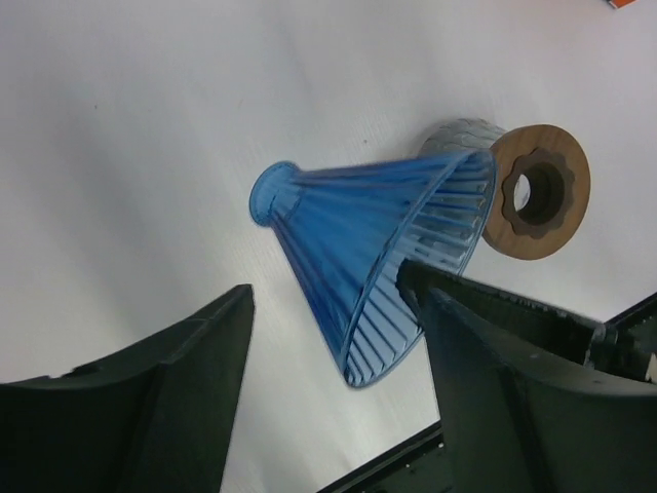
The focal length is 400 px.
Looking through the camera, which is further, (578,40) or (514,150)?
(578,40)

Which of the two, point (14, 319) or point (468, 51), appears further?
point (468, 51)

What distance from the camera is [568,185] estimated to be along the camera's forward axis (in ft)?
0.985

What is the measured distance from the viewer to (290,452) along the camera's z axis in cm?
40.5

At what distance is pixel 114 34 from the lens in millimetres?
291

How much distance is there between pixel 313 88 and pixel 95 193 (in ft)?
0.636

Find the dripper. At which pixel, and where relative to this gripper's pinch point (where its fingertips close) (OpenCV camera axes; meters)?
(348, 236), offset (0.004, -0.023, -0.012)

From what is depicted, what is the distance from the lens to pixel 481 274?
0.423 m

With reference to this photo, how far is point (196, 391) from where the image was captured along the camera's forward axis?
9.1cm

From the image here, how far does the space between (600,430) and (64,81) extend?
36.2 cm

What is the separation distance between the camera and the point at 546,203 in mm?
309

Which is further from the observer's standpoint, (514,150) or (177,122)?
(177,122)

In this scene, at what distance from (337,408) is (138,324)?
0.686 ft

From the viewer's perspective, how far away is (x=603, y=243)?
460mm

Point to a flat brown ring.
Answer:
[536, 192]

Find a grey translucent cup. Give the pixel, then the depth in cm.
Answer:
[460, 134], 34.2 cm

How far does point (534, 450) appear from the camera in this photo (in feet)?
0.209

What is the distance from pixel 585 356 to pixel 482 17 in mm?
331

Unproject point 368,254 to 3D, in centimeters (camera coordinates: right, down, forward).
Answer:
(1.1, 0.2, 13.0)

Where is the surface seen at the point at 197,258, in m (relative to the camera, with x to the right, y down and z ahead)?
(-0.116, 0.009, 0.341)
